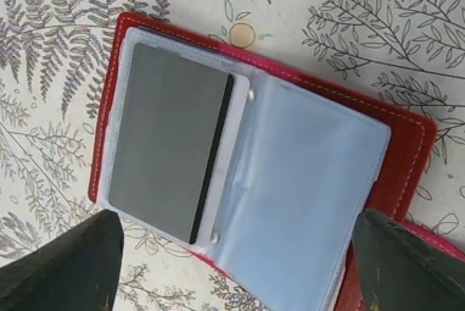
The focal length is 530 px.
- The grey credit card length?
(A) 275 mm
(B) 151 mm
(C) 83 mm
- (C) 83 mm
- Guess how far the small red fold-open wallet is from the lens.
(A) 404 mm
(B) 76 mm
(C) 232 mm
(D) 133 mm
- (C) 232 mm
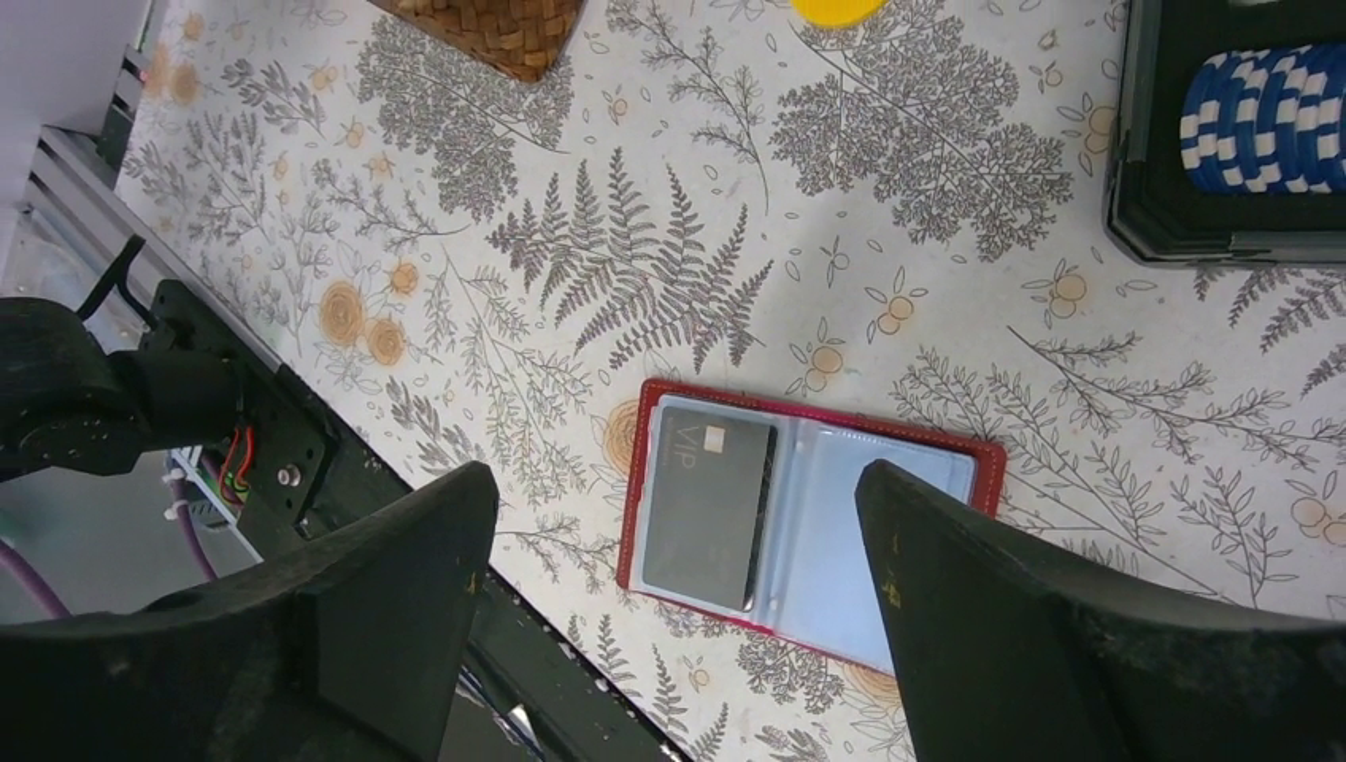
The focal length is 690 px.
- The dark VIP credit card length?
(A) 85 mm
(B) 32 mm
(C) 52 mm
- (A) 85 mm
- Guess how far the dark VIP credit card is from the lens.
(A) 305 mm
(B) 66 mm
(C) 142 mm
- (A) 305 mm
